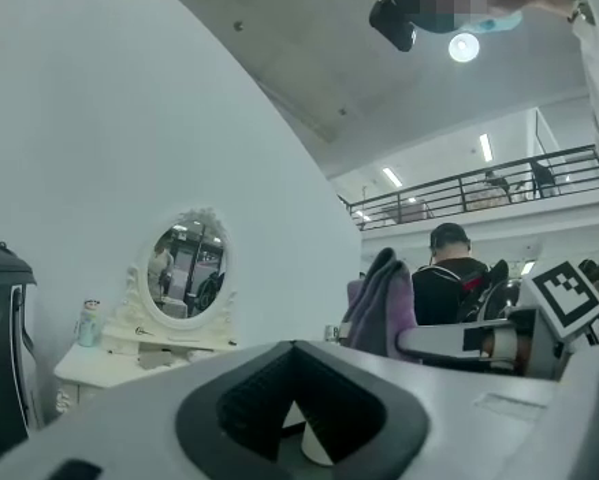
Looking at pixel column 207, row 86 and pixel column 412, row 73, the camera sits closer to pixel column 207, row 86.
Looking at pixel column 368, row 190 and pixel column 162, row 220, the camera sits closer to pixel column 162, row 220.
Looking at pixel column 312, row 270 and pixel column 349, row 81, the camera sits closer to pixel column 312, row 270.
